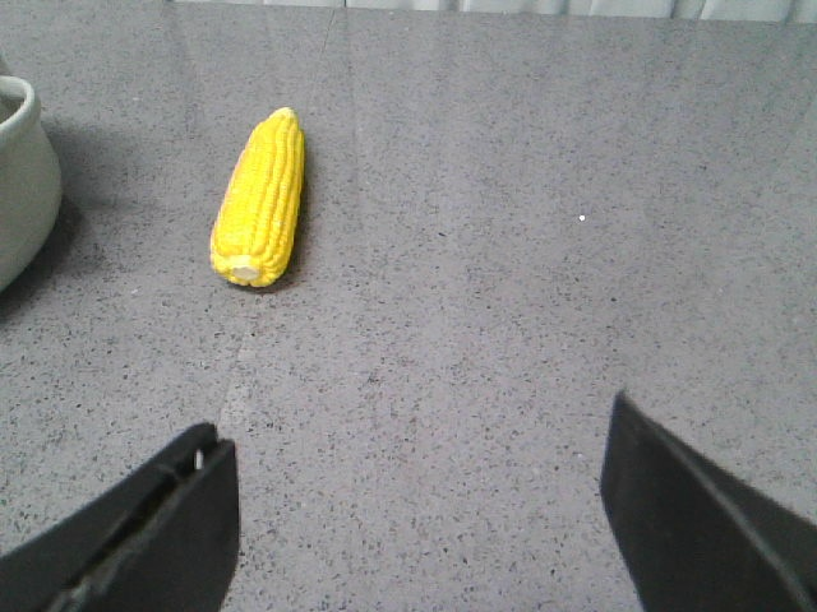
**Give me the width of the corn, please. In mm, please. Number only.**
47

**The corn is how far from the camera in mm? Number only.**
393

